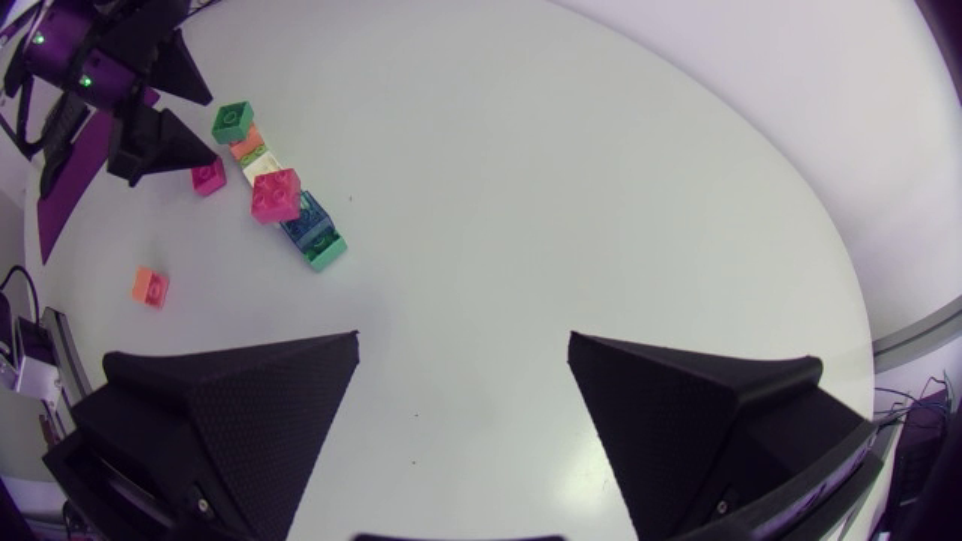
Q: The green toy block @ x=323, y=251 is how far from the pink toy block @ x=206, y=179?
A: 16 centimetres.
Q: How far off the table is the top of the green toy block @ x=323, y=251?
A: 2 centimetres.
